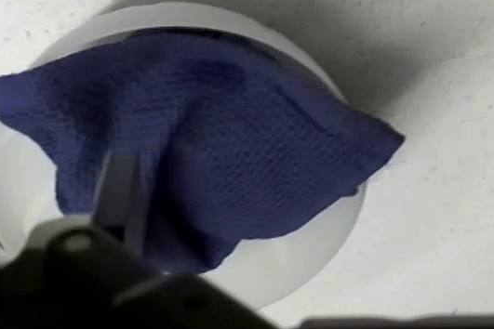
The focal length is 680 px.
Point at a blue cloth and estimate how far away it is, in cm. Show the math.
Pixel: (253, 148)
Edges: (47, 64), (311, 217)
Size in pixels = sqrt((311 - 47)^2 + (217 - 64)^2) = 305 px
Physical size ≈ 16.4 cm
Distance from the camera = focal length * physical size / size in pixels = 680 * 16.4 / 305 = 36.6 cm
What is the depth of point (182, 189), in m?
0.369
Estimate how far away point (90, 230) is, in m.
0.119
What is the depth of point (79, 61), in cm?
32.6
